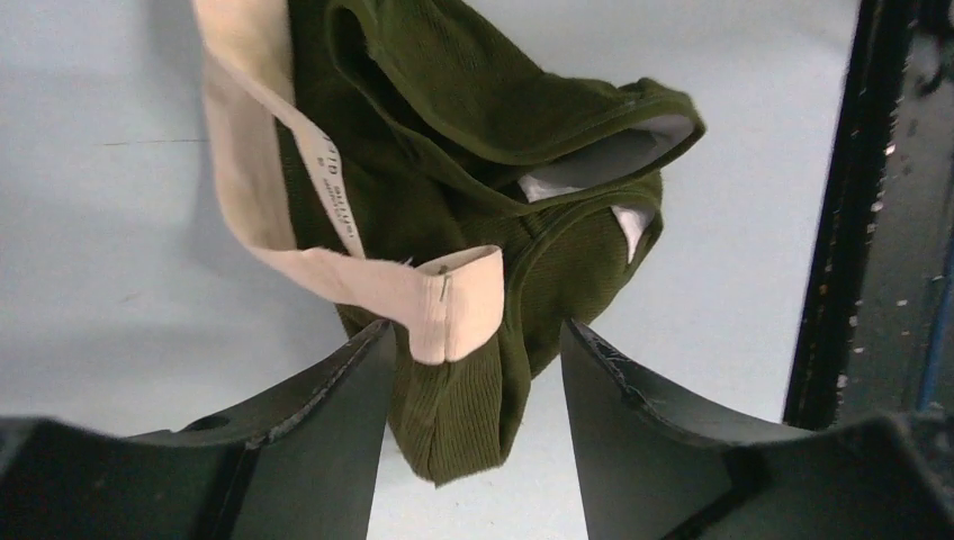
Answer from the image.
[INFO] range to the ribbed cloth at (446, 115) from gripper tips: 9.8 centimeters
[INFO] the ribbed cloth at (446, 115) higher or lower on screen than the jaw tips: higher
